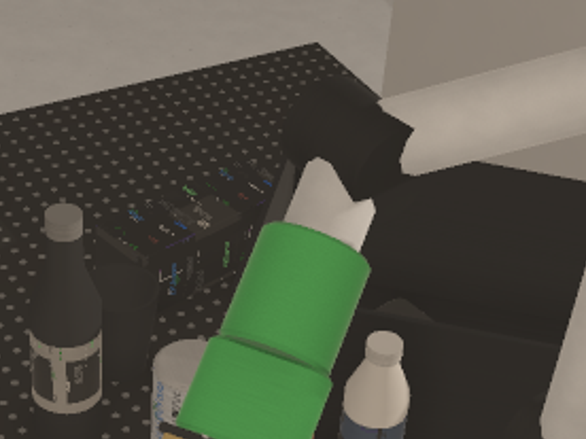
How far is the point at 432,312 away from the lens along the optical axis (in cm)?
155.8

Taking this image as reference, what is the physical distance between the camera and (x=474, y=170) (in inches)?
58.46

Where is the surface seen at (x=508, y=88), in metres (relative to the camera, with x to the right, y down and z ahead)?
(0.133, -0.081, 0.955)

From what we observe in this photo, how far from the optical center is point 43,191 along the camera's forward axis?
167.9cm

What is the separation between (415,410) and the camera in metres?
1.334

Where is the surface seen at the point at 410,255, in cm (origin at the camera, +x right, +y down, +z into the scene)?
(11.8, 3.6, 155.7)

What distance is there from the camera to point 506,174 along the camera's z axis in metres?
1.480

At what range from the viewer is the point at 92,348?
1319 mm

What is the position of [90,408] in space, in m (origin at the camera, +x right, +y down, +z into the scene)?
(-0.176, 0.164, 1.356)

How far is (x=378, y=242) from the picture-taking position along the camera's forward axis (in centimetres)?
155.6

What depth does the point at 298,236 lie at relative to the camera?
947 mm

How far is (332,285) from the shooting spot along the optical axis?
94.3 centimetres
